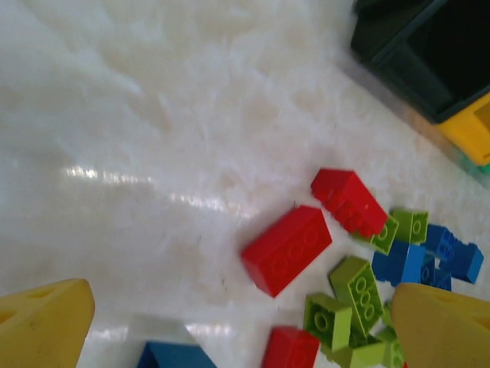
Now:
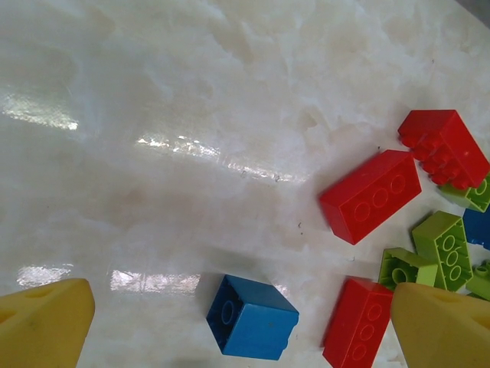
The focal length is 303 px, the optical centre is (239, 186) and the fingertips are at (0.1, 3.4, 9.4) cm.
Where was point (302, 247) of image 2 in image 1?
[227, 302]
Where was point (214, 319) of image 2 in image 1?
out of view
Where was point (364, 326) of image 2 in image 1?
out of view
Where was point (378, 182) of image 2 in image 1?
[293, 237]
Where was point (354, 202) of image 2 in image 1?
[272, 258]
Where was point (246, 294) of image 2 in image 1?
[168, 363]
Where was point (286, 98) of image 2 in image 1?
[205, 162]
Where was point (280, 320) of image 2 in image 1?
out of view
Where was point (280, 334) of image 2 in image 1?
out of view
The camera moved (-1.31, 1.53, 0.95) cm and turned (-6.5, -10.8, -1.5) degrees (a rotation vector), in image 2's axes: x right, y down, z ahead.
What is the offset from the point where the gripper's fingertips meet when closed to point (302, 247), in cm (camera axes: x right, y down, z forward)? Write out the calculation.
Same point in image 1: (227, 302)
Lens distortion: small
Corrected for the turn = (227, 302) rotated by (6.5, 10.8, 1.5) degrees = (281, 265)
Parallax in x = 281 − 302 = -21 px
Pixels from centre = 281 − 239 = 42 px
Depth = (focal length × move right − pixels from centre × move ahead) ÷ parallax = (303 × (-1.31) − 42 × 0.95) ÷ (-21) = (-396.93 − 39.9) ÷ (-21) = -436.83 ÷ (-21) = 20.8 cm
Right of the camera = (x − centre x) × depth ÷ focal length = (302 − 239) × 20.8 ÷ 303 = 4.3 cm
Down from the camera = (y − centre y) × depth ÷ focal length = (247 − 186) × 20.8 ÷ 303 = 4.2 cm
Offset = (right, down, depth) − fingertips = (4.3, 4.2, 20.8) − (0.1, 3.4, 9.4) = (4.2, 0.8, 11.4) cm
Would closing now pinch that exact spot? no
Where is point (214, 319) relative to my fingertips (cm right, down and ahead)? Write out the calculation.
Same point in image 1: out of view, so can't triangulate
Estimated depth ≈ 17.9 cm
Right of the camera = (x − centre x) × depth ÷ focal length = (214 − 239) × 17.9 ÷ 303 = -1.5 cm
Down from the camera = (y − centre y) × depth ÷ focal length = (319 − 186) × 17.9 ÷ 303 = 7.9 cm
Offset = (right, down, depth) − fingertips = (-1.5, 7.9, 17.9) − (0.1, 3.4, 9.4) = (-1.6, 4.5, 8.5) cm
Would closing now pinch that exact spot? no
